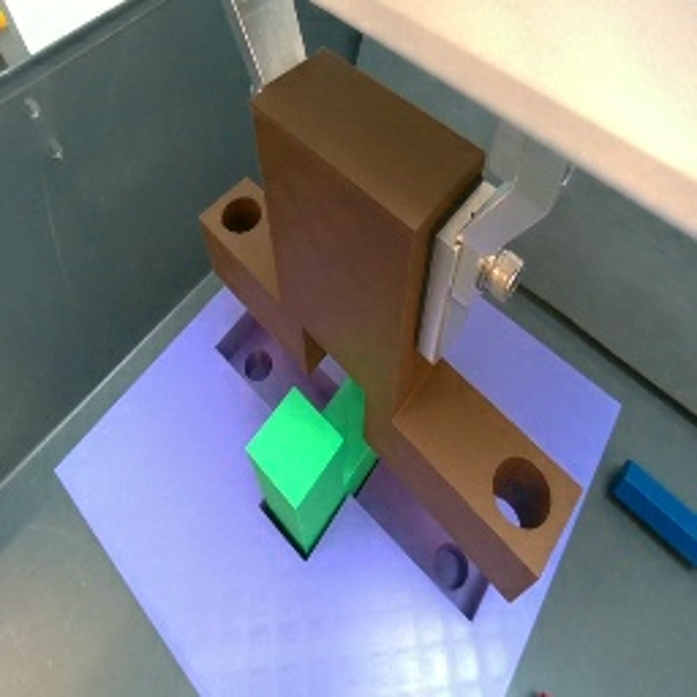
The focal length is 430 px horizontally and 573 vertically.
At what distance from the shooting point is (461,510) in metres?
0.15

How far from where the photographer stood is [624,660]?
0.24 meters

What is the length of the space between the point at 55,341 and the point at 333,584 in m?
0.22

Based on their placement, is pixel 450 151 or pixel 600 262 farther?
pixel 600 262

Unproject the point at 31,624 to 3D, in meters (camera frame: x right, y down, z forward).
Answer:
(-0.181, 0.122, 0.247)

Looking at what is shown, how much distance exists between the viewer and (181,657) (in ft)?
0.63

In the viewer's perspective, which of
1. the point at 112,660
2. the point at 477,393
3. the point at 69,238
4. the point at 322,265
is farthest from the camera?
the point at 69,238

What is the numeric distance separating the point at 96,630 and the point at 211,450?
0.354ft

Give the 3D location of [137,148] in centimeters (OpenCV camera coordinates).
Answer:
(-13.8, -10.2, 28.6)

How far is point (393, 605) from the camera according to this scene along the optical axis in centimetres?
20.3

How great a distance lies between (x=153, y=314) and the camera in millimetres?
330

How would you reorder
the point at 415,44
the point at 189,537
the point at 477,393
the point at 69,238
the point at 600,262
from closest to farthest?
1. the point at 415,44
2. the point at 477,393
3. the point at 189,537
4. the point at 69,238
5. the point at 600,262

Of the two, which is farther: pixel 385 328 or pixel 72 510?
pixel 72 510

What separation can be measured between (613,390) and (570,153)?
0.983 feet

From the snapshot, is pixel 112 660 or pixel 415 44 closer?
pixel 415 44

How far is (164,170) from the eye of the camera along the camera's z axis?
0.997ft

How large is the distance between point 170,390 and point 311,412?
0.11m

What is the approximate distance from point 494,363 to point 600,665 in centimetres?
14.1

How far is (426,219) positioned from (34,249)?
261 millimetres

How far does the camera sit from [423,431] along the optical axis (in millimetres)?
157

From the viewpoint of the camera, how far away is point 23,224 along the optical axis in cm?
25.0

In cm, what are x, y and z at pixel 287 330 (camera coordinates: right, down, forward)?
(-2.4, -0.6, 19.3)

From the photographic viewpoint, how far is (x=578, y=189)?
312 mm
